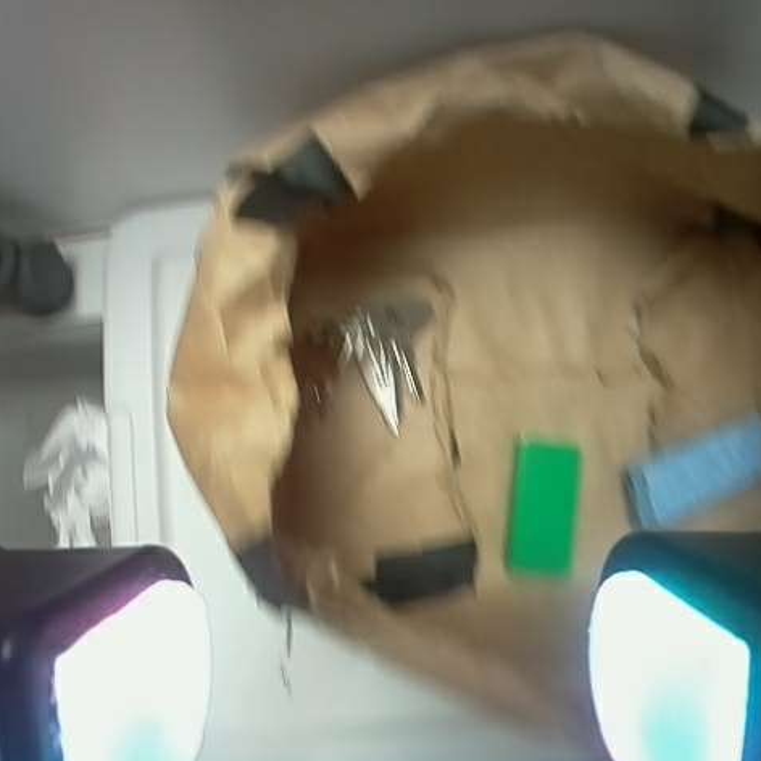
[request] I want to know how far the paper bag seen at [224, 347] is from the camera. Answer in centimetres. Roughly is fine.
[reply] ~16 cm
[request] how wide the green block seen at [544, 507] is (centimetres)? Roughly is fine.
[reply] ~3 cm
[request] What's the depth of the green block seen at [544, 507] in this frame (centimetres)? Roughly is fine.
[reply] ~24 cm
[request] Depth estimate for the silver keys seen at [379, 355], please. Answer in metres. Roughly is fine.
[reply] ~0.26 m
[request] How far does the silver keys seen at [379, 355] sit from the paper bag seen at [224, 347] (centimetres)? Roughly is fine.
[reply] ~11 cm
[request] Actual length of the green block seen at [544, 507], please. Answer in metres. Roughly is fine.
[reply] ~0.06 m
